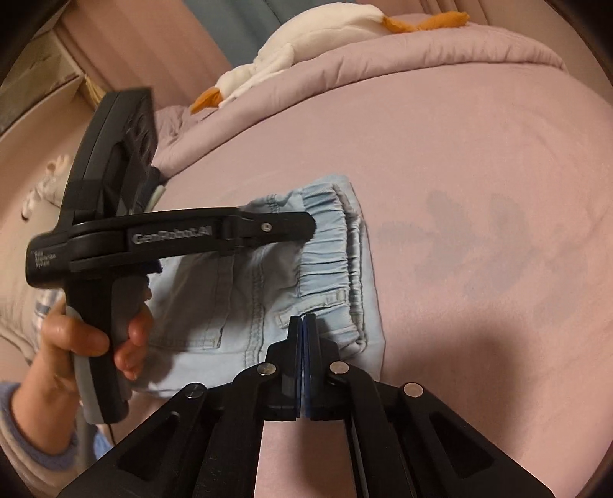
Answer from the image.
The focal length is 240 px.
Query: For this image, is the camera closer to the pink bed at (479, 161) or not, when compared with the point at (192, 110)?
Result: Yes
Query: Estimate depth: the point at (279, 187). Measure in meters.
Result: 0.248
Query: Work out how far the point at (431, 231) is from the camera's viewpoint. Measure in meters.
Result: 0.133
